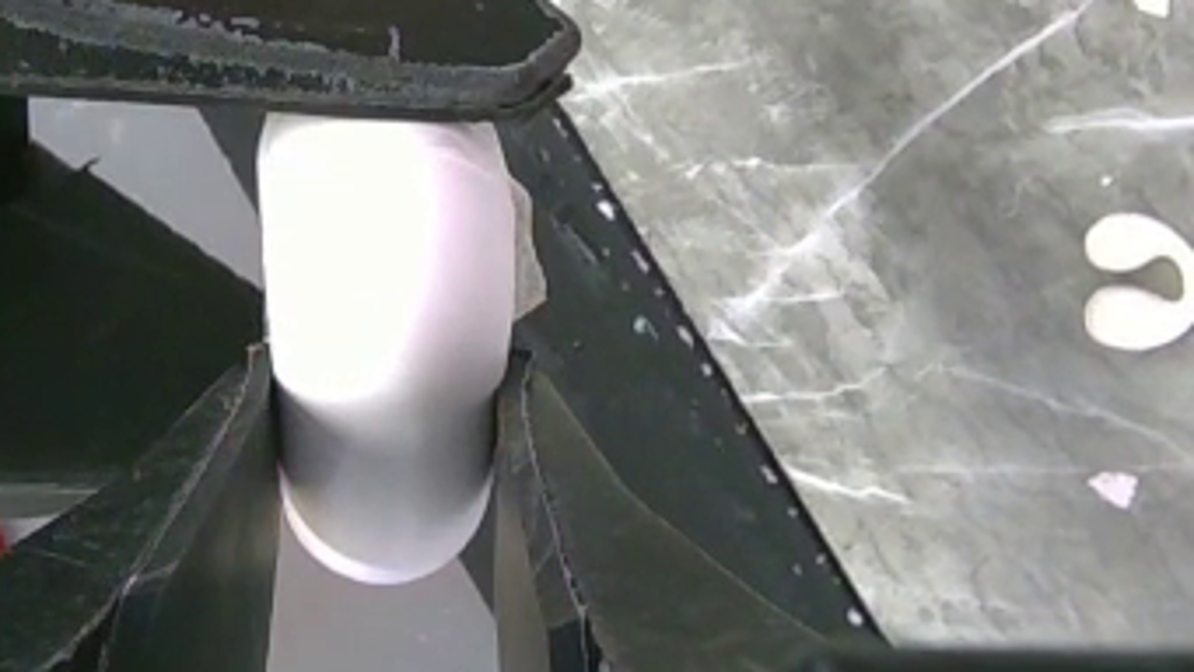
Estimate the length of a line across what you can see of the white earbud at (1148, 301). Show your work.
Physical size ≈ 2.6 cm
Edges: (1148, 218), (1148, 348)
Size in pixels = 348 − 218 = 130 px
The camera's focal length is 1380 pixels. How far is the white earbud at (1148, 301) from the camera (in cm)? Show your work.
Distance = focal length × physical size / size in pixels = 1380 × 2.6 / 130 = 27.6 cm
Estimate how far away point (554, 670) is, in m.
0.074
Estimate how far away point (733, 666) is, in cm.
7.1
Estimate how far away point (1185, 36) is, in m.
0.269
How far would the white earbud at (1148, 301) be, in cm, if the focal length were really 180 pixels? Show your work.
Distance = focal length × physical size / size in pixels = 180 × 2.6 / 130 = 3.6 cm
